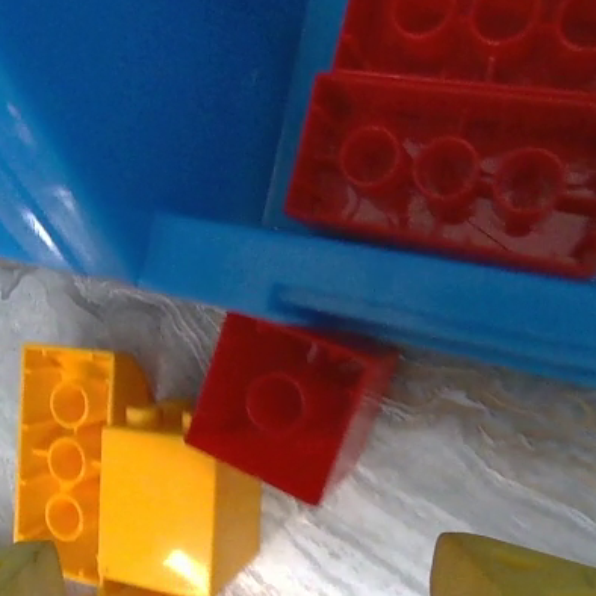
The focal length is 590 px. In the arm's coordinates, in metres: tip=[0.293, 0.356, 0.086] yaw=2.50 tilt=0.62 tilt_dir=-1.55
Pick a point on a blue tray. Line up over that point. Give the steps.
Blue tray: at (120, 115)
Spot straight below the gripper: (350, 482)
Offset right in the image ≈ -0.018 m
Offset up in the image ≈ 0.073 m
Image right, in the arm's axes = (cos(yaw), sin(yaw)) = (cos(2.50), sin(2.50)) = (-0.801, 0.598)
Image up, in the arm's axes = (-sin(yaw), cos(yaw)) = (-0.598, -0.801)
Move = offset right * image right + offset up * image up = -0.018 * (-0.801, 0.598) + 0.073 * (-0.598, -0.801) = (-0.029, -0.069) m
New position = tip + move = (0.293, 0.356) + (-0.029, -0.069) = (0.264, 0.287) m
Length of the move = sqrt((-0.029)^2 + (-0.069)^2) = 0.075 m
Lined up to begin with (within 0.02 m)? 0.075 >= 0.02, so no
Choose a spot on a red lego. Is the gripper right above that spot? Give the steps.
Red lego: at (475, 171)
Spot straight below the gripper: (350, 482)
Offset right in the image ≈ 0.034 m
Offset up in the image ≈ 0.069 m
Image right, in the arm's axes = (cos(yaw), sin(yaw)) = (cos(2.50), sin(2.50)) = (-0.801, 0.598)
Image up, in the arm's axes = (-sin(yaw), cos(yaw)) = (-0.598, -0.801)
Move = offset right * image right + offset up * image up = 0.034 * (-0.801, 0.598) + 0.069 * (-0.598, -0.801) = (-0.068, -0.035) m
New position = tip + move = (0.293, 0.356) + (-0.068, -0.035) = (0.225, 0.321) m
Length of the move = sqrt((-0.068)^2 + (-0.035)^2) = 0.076 m
Lined up (within 0.02 m)? 0.076 >= 0.02, so no
